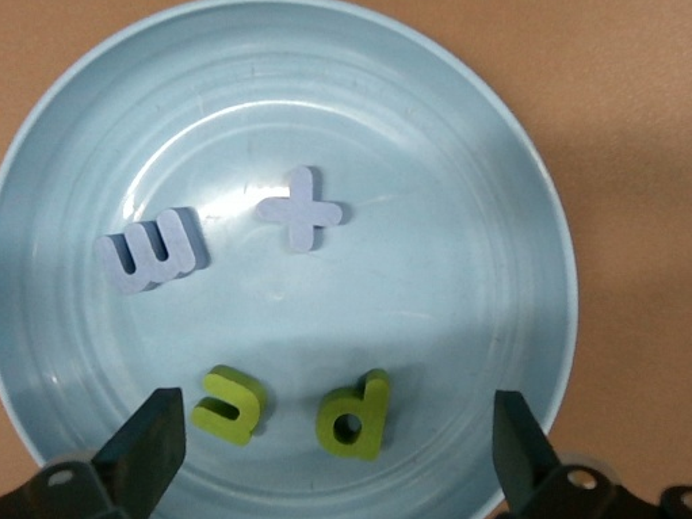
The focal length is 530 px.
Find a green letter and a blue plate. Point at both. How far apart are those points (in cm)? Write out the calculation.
Green letter: pixel (350, 422), depth ~ 19.4 cm
Blue plate: pixel (440, 283), depth ~ 18.7 cm
Offset in the image plane ~ 6.1 cm
Depth offset = 19.4 - 18.7 = 0.7 cm
Distance = sqrt(offset in the image plane**2 + depth offset**2) = sqrt(6.1**2 + 0.7**2) = 6.1 cm
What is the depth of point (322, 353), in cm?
19.4
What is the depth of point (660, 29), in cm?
18.1
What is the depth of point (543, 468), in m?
0.114
